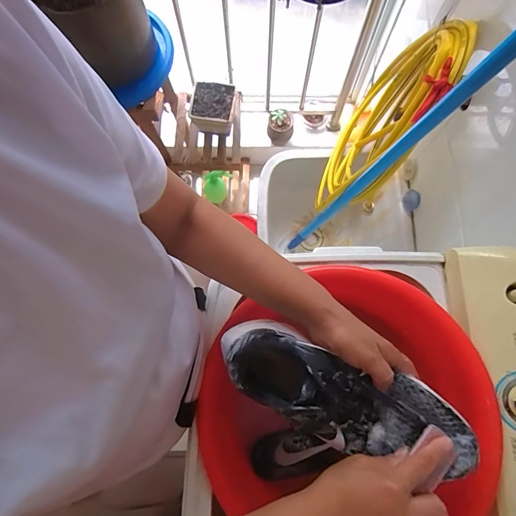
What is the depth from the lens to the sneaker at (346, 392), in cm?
38.8
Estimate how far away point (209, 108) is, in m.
0.95
